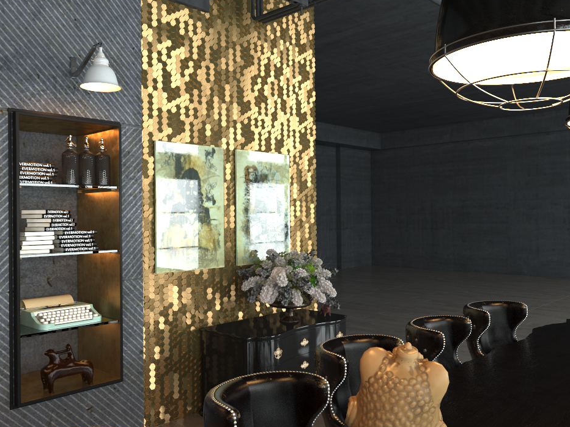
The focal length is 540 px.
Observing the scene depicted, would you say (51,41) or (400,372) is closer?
(400,372)

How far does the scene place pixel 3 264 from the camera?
10.8ft

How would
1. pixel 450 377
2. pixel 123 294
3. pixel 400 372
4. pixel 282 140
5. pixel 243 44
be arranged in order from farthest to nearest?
pixel 282 140
pixel 243 44
pixel 123 294
pixel 450 377
pixel 400 372

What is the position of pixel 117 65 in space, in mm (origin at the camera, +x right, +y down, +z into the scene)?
(-1196, -1054, 3864)

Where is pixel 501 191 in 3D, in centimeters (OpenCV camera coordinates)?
(604, -61, 1509)

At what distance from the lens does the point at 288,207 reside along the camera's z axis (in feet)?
18.0

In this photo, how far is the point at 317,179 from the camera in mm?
16361

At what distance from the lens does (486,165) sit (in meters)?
15.4

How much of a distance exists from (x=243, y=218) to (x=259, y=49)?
1.66m

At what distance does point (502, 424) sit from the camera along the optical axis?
6.48 ft

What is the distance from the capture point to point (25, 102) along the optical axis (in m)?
3.40

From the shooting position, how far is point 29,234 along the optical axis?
3403mm

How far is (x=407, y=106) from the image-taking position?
13.3m

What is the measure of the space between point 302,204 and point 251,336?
5.94 ft

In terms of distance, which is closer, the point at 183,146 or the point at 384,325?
the point at 183,146

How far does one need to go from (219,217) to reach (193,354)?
121 centimetres

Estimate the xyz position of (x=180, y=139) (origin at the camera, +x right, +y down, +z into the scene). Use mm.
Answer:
(-884, -624, 4573)

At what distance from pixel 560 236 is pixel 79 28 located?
1356cm

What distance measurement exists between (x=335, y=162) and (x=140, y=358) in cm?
1356

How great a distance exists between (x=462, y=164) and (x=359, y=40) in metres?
8.76

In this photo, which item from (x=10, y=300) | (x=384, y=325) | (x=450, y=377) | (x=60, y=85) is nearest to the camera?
(x=450, y=377)

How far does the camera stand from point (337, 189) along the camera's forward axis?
55.7 feet

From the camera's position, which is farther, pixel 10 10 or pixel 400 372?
pixel 10 10
